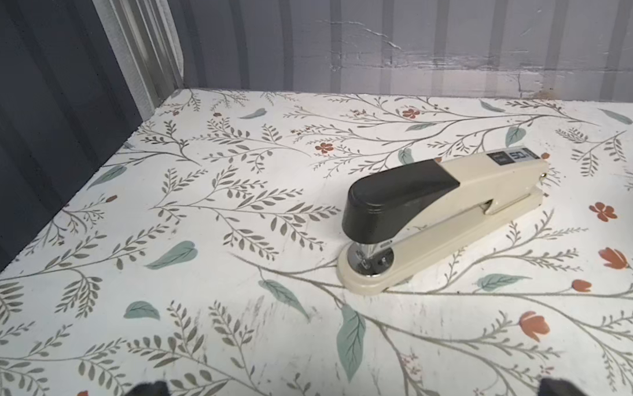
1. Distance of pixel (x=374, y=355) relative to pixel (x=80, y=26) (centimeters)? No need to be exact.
38 cm
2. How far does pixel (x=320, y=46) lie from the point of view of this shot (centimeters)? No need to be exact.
43 cm
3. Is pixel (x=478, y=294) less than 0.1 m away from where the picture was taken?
no
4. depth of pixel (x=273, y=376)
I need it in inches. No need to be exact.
8 in
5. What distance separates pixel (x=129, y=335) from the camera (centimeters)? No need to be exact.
23 cm
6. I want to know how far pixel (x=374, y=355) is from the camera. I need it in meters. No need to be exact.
0.20 m
